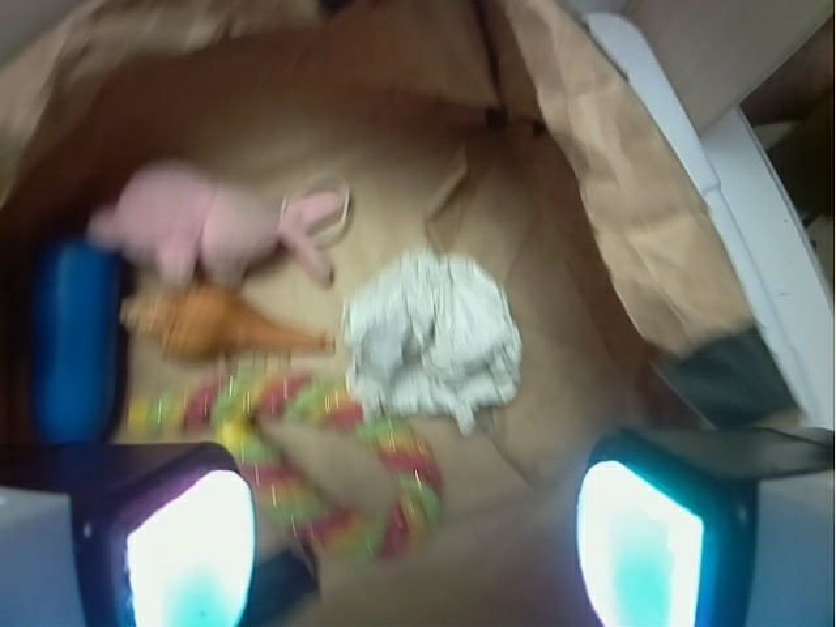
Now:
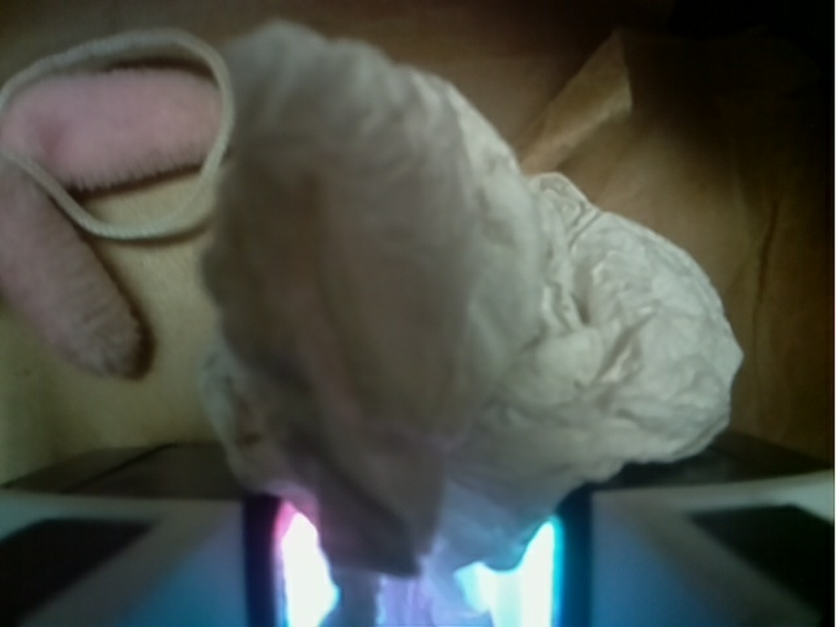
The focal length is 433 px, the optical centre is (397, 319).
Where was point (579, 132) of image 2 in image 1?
[458, 175]
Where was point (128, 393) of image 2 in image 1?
[329, 290]
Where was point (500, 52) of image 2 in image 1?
[427, 156]
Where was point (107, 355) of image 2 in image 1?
[325, 273]
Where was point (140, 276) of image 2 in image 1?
[326, 254]
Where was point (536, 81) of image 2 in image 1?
[442, 162]
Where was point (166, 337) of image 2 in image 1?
[338, 271]
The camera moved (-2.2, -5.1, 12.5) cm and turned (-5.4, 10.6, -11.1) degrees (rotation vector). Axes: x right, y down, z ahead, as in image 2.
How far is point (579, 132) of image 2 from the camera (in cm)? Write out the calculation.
In image 1: (458, 175)
Lens distortion: small
Without the rotation = (458, 175) rotated by (5.4, -10.6, 11.1) degrees = (410, 138)
Shift in x = 410 - 579 = -169 px
Pixels from centre = 410 - 397 = 13 px
Depth = (focal length · move right - pixels from centre · move ahead) / shift = (433 · (-2.2) - 13 · 12.5) / (-169) = (-952.6 - 162.5) / (-169) = -1115.1 / (-169) = 6.6 cm
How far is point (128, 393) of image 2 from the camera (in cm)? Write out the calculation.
In image 1: (329, 290)
Lens distortion: too large to triangulate
Depth by eye ≈ 6.0 cm
